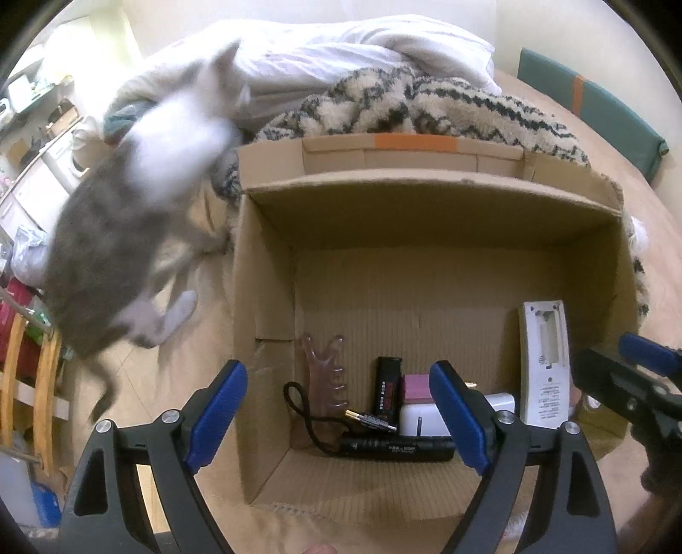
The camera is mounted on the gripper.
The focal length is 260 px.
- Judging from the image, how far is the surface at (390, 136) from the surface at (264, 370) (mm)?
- 278 mm
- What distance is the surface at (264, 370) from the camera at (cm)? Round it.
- It's roughly 16 cm from the lens.
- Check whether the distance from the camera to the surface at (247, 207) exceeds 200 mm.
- No.
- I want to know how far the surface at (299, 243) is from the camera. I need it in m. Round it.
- Around 0.22 m.
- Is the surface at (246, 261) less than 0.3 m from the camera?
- Yes.
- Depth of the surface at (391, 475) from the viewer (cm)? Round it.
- 15 cm or so.
